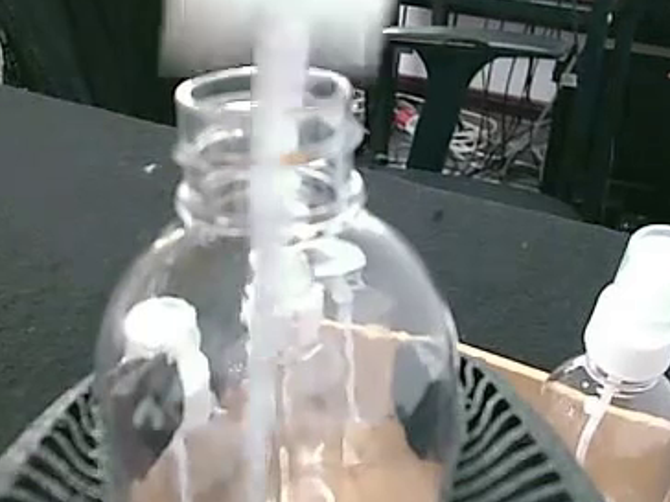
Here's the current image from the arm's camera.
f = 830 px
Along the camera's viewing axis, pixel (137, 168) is 51 centimeters out.
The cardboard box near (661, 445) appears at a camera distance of 24 centimeters.
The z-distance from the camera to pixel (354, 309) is 10 centimeters.
